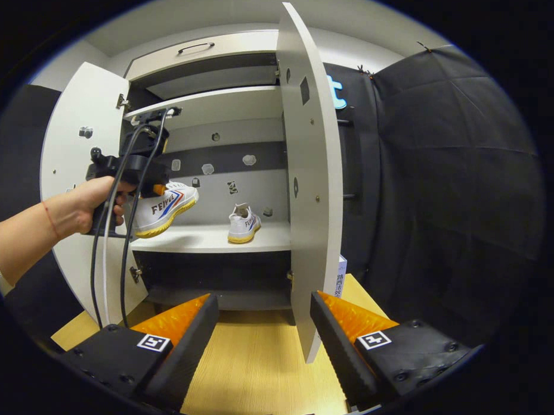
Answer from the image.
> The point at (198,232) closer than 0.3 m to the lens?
No.
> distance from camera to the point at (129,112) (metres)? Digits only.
0.374
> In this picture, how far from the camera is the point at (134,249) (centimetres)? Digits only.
41.1
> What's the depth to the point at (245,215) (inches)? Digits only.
21.5
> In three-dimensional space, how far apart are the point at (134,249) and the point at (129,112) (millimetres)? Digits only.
469
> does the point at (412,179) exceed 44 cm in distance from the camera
Yes.
